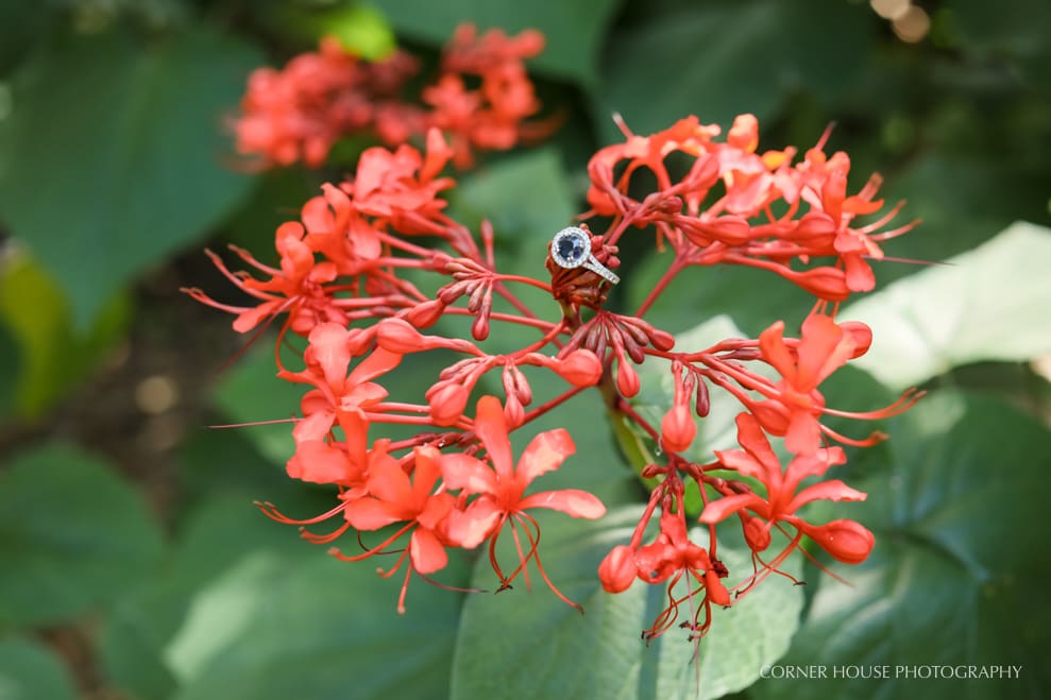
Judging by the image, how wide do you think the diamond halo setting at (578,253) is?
0.009 m.
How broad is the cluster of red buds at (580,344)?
0.174 m.
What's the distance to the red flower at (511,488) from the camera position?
0.304 m.
